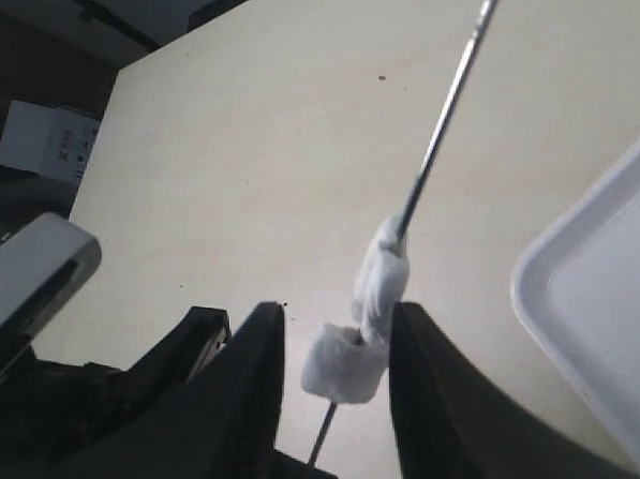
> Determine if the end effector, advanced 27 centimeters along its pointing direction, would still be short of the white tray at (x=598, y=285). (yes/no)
no
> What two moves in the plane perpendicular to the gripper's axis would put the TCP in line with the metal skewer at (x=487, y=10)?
right by 11.0 centimeters / up by 6.6 centimeters
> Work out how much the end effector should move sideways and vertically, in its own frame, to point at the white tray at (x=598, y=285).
right by 13.4 centimeters / down by 6.5 centimeters
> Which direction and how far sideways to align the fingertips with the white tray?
right by 13.4 centimeters
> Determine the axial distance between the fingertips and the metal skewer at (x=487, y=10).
approximately 30.7 centimeters
